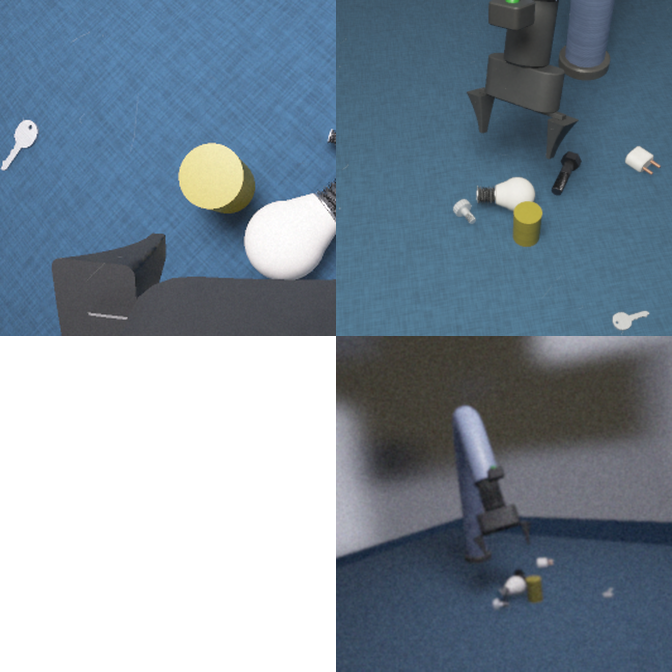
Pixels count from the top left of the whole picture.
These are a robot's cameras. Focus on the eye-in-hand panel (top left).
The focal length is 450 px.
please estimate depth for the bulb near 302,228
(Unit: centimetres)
Maybe 23.1 centimetres.
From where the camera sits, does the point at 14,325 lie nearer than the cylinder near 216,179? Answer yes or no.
no
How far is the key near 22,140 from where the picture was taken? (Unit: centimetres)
The depth is 34.5 centimetres.
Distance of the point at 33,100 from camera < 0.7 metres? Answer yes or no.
yes
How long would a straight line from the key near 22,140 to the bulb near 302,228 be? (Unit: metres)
My estimate is 0.226 metres.
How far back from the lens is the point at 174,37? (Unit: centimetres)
32.0 centimetres.
